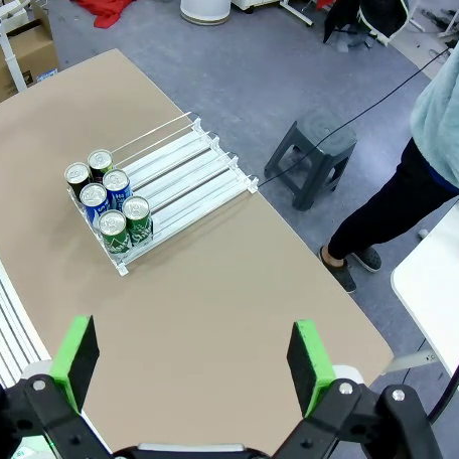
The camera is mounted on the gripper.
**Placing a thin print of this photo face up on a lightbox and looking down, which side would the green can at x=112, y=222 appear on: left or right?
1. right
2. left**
2

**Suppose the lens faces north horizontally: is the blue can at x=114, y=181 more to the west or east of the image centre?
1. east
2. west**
2

